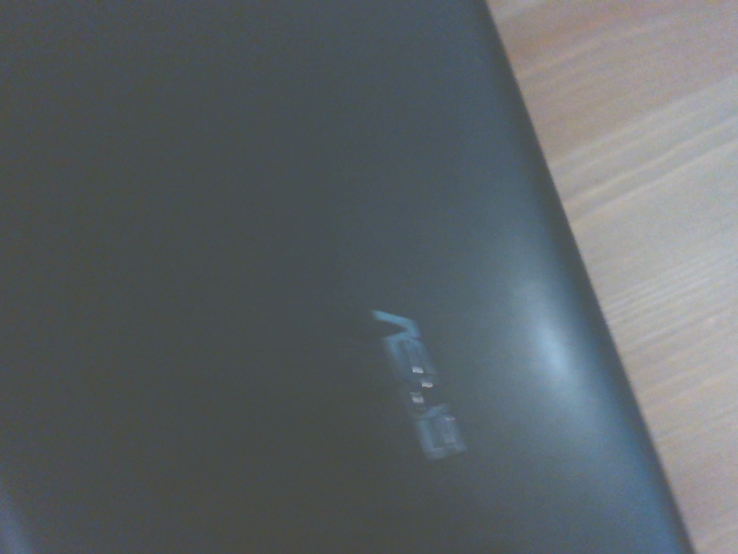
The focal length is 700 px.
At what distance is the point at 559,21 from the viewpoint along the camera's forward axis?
22.1cm

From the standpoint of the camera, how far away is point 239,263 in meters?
0.166

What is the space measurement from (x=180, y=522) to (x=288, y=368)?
0.149 feet

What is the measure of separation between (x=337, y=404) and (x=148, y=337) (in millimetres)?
48

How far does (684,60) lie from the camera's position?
22.2 centimetres

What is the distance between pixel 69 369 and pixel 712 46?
21.1 centimetres

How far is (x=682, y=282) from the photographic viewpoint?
0.731ft

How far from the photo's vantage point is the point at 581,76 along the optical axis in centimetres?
22.2

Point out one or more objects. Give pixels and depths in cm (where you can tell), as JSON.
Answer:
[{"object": "pale logo", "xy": [418, 384]}, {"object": "dark lid", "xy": [232, 231], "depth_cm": 16.6}]

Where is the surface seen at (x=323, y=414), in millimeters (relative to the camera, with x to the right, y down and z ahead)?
(-10, 31, 168)

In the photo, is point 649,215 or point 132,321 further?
point 649,215

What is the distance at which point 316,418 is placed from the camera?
0.551 ft

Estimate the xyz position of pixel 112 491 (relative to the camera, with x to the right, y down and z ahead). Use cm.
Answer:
(-6.1, 5.0, 17.0)

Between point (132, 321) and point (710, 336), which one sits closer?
point (132, 321)

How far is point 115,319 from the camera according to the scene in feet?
0.548

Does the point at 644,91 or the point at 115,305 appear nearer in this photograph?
the point at 115,305

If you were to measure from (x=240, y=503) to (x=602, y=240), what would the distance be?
0.444ft

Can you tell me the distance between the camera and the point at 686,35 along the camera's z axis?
22.2 centimetres
